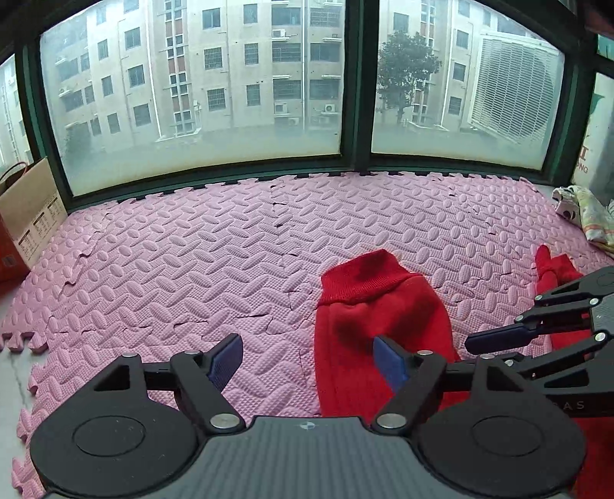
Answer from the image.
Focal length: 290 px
The point at x=308, y=31 appears at a camera distance of 34 centimeters.
From the camera, the point at x=109, y=165 is more distant than the point at x=145, y=233 by 8 centimeters.
Between the point at x=105, y=102 and the point at x=158, y=352, the one closer to the camera is the point at x=158, y=352.
From the lens, the point at x=537, y=209 is about 42 centimeters away.
